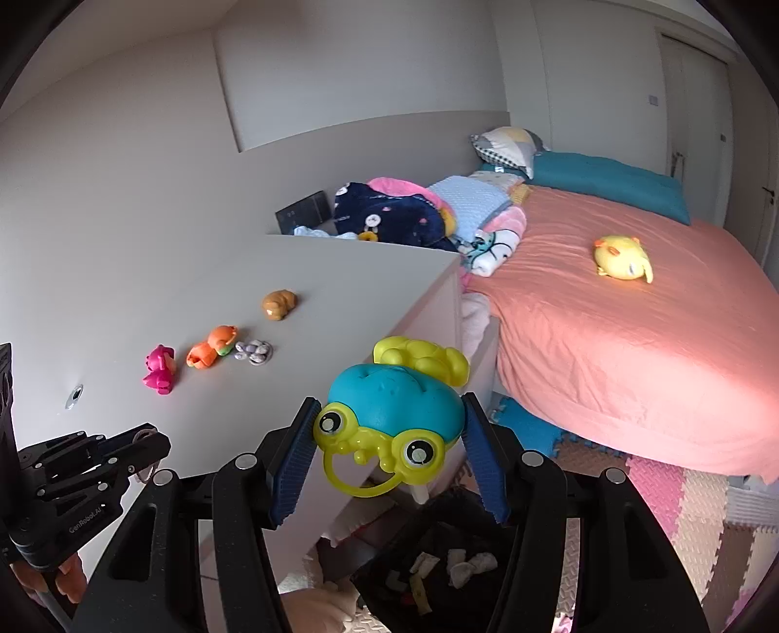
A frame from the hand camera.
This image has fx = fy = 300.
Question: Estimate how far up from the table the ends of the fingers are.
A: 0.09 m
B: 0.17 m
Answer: A

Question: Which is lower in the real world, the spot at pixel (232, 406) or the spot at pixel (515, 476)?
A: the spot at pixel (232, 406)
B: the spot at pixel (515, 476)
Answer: A

